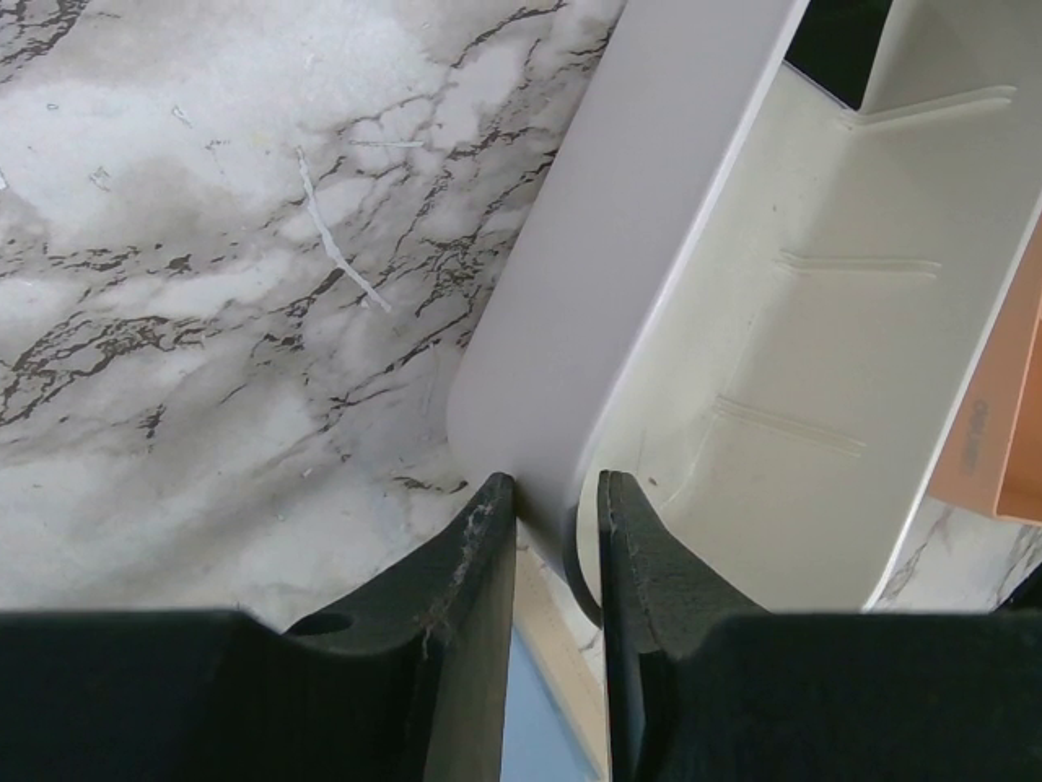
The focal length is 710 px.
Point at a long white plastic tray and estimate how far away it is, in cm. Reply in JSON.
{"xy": [726, 342], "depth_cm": 23.5}
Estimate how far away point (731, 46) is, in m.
0.133
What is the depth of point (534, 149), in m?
0.192
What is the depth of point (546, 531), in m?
0.131
